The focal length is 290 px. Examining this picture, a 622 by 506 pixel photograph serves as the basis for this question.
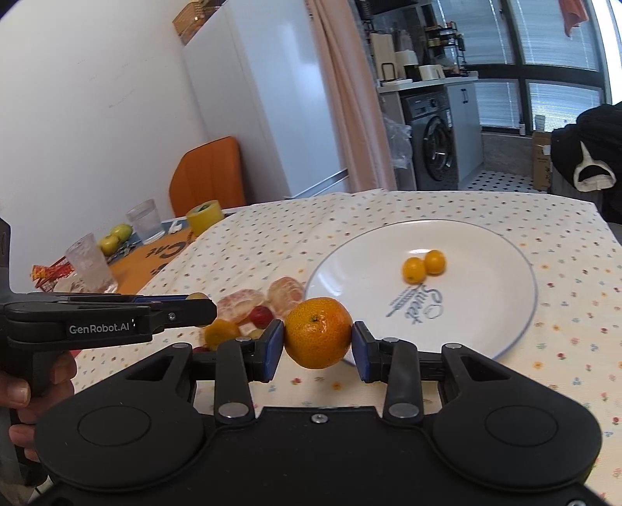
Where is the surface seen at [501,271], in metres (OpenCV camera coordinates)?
(0.171, 0.013, 0.235)

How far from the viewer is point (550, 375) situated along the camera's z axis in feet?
0.503

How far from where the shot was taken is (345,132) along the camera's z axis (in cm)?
117.3

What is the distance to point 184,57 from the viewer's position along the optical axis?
105.5 cm

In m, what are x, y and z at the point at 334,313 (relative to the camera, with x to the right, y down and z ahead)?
(0.007, 0.027, 0.140)

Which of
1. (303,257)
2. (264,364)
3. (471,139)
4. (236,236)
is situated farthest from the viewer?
(471,139)

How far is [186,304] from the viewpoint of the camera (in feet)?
0.577

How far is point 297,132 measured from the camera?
1.041m

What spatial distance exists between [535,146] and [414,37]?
148.3cm

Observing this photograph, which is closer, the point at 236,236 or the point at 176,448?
the point at 176,448

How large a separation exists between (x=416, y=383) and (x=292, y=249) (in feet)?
1.199

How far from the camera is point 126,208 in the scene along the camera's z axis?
1.128 m

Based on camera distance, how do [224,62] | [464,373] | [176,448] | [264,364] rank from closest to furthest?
[176,448] < [464,373] < [264,364] < [224,62]

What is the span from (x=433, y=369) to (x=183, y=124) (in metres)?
1.498

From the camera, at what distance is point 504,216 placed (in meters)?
0.351

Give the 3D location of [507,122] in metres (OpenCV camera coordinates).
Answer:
(1.711, -1.231, 2.026)

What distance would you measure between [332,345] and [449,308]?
158mm

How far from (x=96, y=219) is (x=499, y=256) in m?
1.436

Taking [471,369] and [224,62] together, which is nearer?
[471,369]

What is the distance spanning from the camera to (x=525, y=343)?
7.31 inches

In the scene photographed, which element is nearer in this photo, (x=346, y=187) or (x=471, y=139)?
(x=346, y=187)

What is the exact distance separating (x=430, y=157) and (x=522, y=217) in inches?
59.02

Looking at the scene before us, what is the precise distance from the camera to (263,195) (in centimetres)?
119.4
